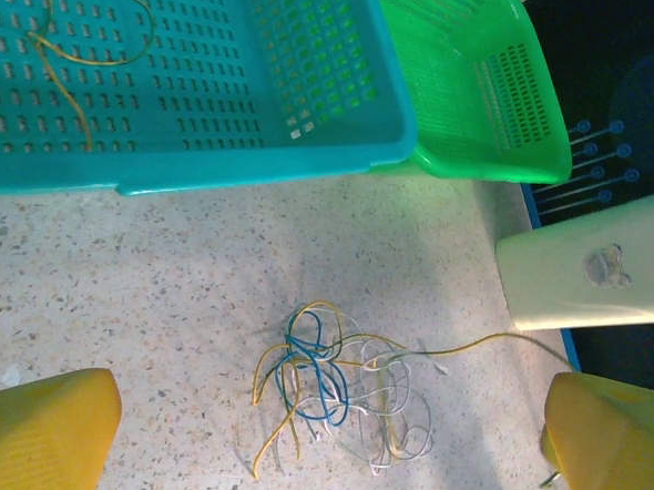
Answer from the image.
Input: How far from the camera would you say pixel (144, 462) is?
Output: 23.0 cm
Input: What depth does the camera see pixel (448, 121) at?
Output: 53.4 cm
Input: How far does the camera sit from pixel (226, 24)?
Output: 32.9 cm
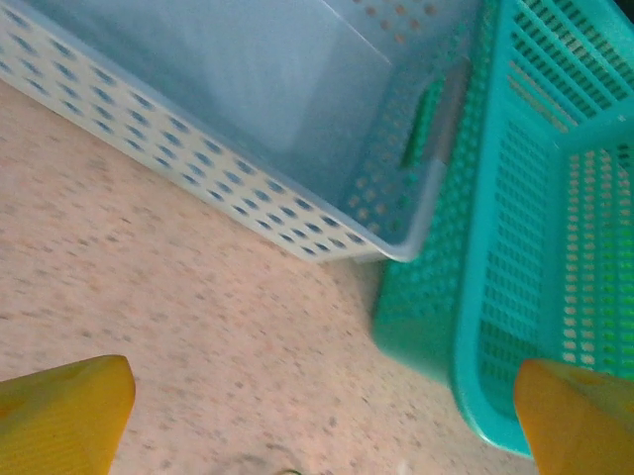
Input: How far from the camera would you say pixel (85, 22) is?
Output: 20.1 cm
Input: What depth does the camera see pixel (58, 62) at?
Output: 13.9 cm
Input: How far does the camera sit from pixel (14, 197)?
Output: 17.5 cm
